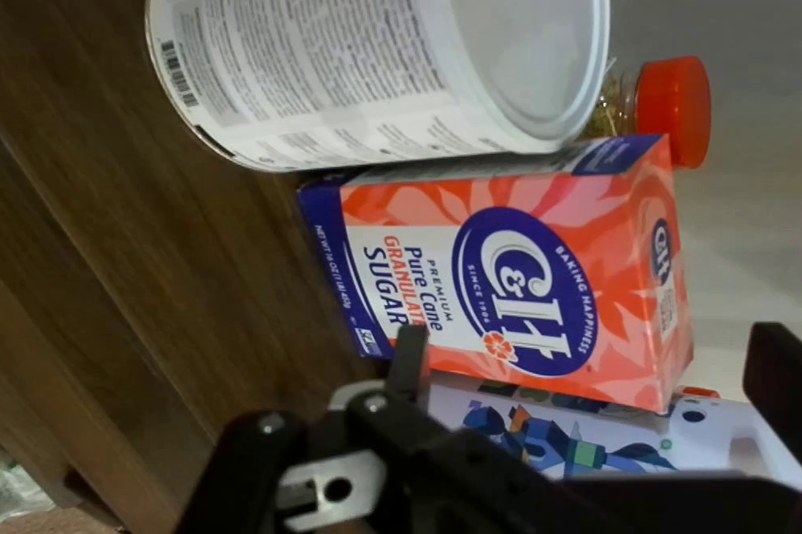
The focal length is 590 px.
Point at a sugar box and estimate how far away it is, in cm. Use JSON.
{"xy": [518, 281], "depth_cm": 22.6}
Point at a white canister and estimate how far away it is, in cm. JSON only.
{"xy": [343, 72], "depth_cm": 17.5}
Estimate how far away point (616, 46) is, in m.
0.497
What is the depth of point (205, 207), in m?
0.247
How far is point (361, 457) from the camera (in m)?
0.111
